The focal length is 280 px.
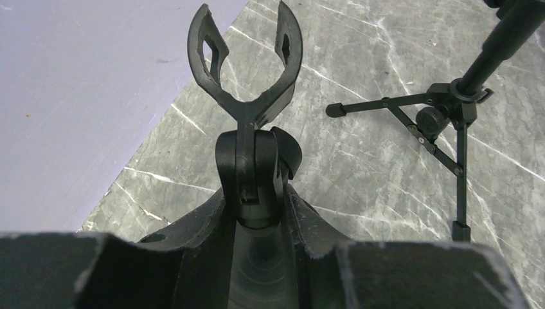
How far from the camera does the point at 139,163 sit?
0.994 ft

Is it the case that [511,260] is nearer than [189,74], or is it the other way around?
[511,260]

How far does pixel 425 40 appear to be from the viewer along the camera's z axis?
358mm

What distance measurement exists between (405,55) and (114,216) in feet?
1.262

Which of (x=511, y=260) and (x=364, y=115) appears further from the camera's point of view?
(x=364, y=115)

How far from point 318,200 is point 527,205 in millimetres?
191

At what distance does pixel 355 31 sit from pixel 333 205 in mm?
247

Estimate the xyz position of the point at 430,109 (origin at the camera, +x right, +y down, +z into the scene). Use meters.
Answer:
(0.124, -0.036, 0.215)

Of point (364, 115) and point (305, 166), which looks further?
point (364, 115)

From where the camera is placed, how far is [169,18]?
0.302 m

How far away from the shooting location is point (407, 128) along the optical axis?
0.299 meters

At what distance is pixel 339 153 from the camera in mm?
291

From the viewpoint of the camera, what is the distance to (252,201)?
0.348 feet

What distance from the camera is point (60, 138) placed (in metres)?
0.236

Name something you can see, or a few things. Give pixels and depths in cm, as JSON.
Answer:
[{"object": "empty mic clip", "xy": [247, 64], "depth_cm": 36.0}]

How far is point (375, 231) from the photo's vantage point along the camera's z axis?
0.252 meters

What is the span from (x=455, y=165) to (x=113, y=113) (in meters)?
0.319

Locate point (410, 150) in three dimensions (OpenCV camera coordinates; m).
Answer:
(0.145, -0.006, 0.287)
